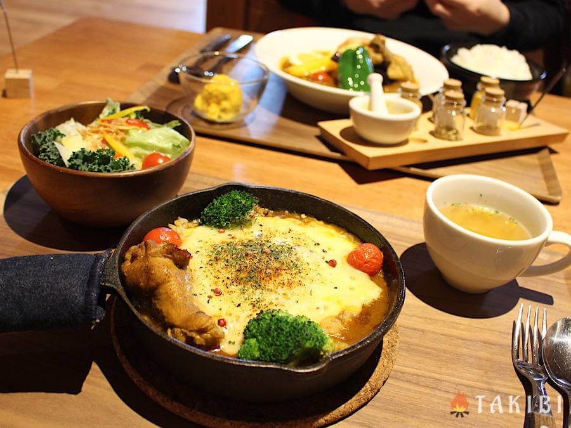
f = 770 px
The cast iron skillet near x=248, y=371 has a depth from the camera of 15.8 inches.
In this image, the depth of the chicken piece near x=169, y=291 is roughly 17.3 inches.
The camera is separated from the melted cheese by 19.1 inches.
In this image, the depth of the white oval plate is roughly 36.6 inches.
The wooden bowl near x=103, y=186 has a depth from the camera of 20.1 inches.
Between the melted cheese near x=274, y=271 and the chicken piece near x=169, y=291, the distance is 3.0 inches.
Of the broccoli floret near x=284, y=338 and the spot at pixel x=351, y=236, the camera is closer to the broccoli floret near x=284, y=338.
